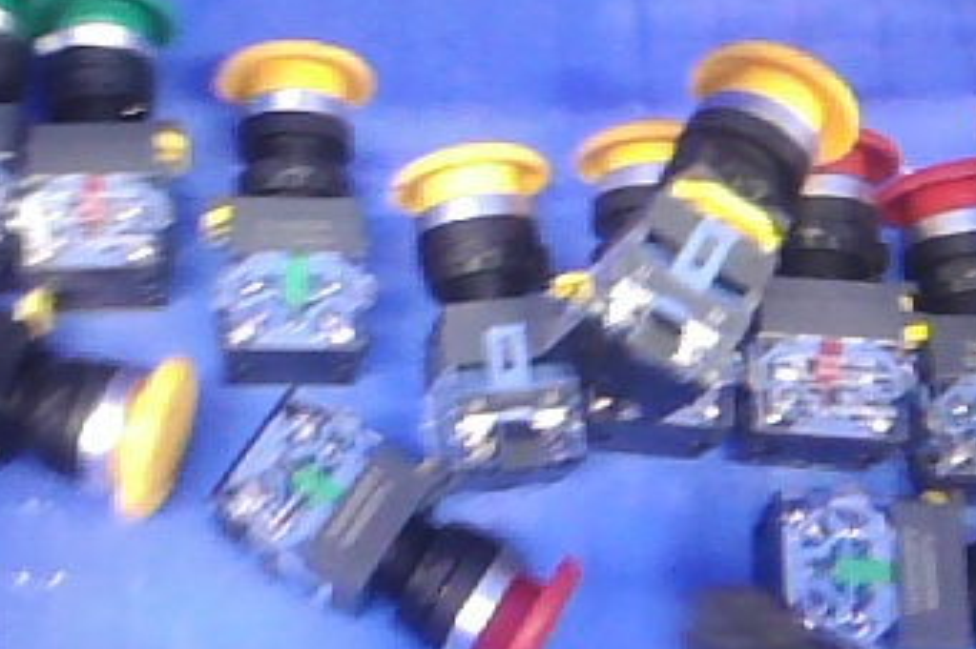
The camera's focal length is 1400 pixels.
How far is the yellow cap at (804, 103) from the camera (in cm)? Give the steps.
Physical span ≈ 3.6 cm
Edge pixels: (712, 54), (856, 131)
Apparent span = √((856 - 712)² + (131 - 54)²) = 163 px
Distance from the camera = focal length × physical span / apparent span = 1400 × 3.6 / 163 = 30.9 cm
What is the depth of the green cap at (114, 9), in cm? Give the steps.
Physical span ≈ 3.3 cm
Edge pixels: (38, 2), (172, 16)
Apparent span = √((172 - 38)² + (16 - 2)²) = 135 px
Distance from the camera = focal length × physical span / apparent span = 1400 × 3.3 / 135 = 34.2 cm
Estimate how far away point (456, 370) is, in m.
0.316
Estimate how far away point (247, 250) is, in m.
0.328
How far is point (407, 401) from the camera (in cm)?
34.1
